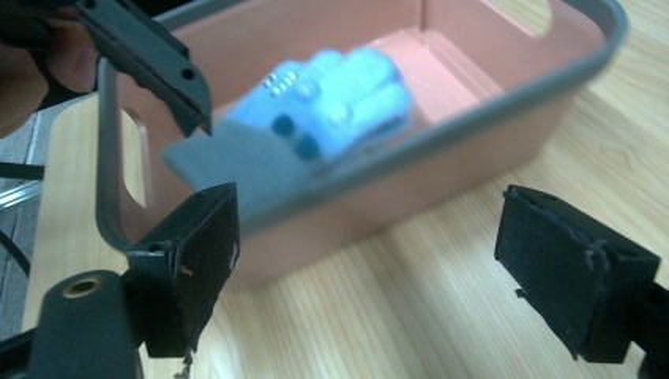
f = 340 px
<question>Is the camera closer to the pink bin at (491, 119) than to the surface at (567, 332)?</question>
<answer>no</answer>
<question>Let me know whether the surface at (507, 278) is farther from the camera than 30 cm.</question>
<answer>no</answer>
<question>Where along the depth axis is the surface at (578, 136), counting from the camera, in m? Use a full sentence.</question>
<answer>The camera sees the surface at (578, 136) at a depth of 0.231 m.</answer>
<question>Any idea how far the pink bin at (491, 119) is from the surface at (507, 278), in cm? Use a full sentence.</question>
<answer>Measured point to point, the pink bin at (491, 119) and the surface at (507, 278) are 9.5 cm apart.</answer>
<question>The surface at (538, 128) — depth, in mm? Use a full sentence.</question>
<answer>From where the picture was taken, the surface at (538, 128) is about 189 mm away.</answer>
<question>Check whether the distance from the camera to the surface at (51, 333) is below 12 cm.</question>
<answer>yes</answer>
